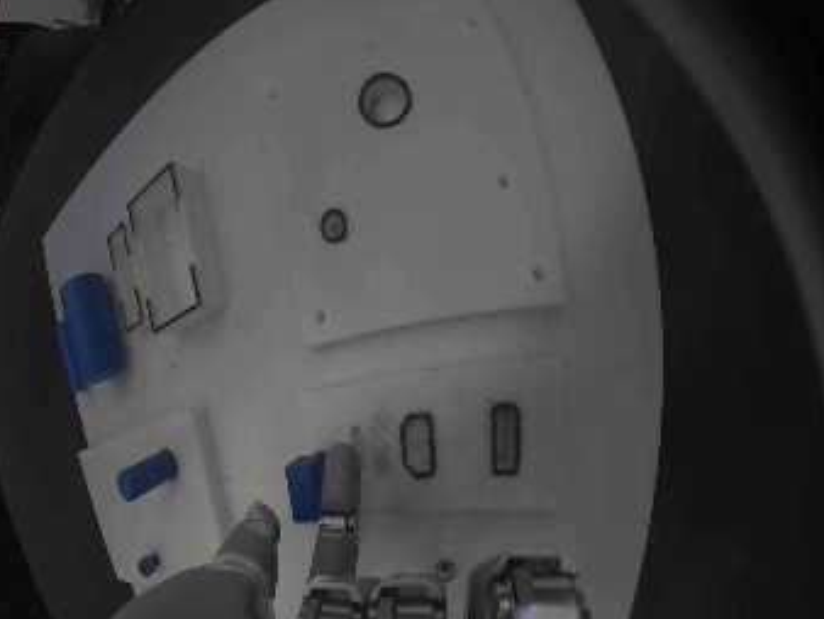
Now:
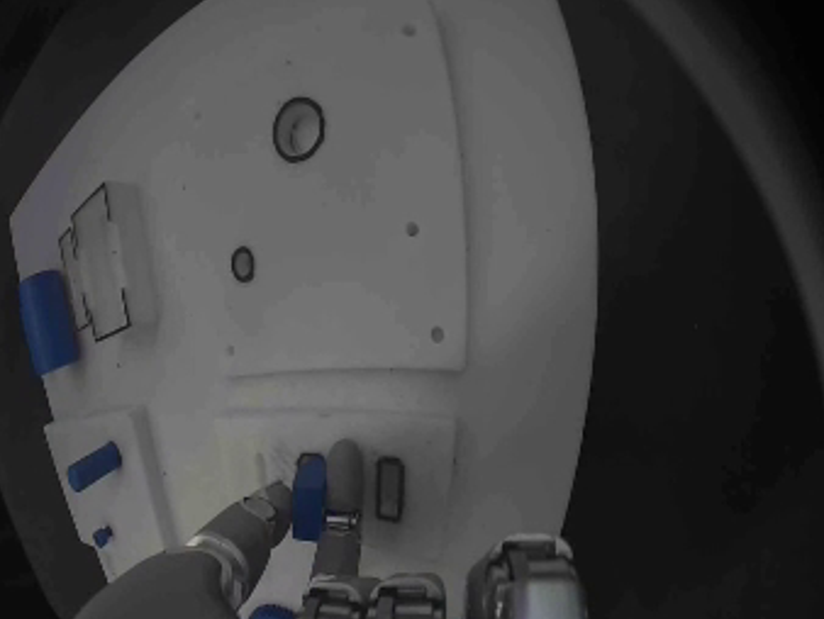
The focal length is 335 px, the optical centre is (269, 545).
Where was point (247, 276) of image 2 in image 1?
[339, 237]
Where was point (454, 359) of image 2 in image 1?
[556, 295]
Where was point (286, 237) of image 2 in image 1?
[381, 196]
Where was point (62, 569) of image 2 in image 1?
out of view
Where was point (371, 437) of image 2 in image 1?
[485, 385]
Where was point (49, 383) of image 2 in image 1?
[85, 405]
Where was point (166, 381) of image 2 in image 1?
[235, 370]
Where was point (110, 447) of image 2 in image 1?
[164, 454]
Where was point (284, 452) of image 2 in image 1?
[385, 418]
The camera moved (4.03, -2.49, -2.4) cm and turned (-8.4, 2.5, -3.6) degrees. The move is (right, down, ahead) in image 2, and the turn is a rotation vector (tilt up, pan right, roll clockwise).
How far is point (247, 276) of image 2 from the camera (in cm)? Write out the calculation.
Match in image 1: (339, 237)
Lens distortion: too large to triangulate
Depth by eye ≈ 12.3 cm
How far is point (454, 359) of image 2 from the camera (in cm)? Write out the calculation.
Match in image 1: (556, 295)
Lens distortion: too large to triangulate
Depth by eye ≈ 9.8 cm
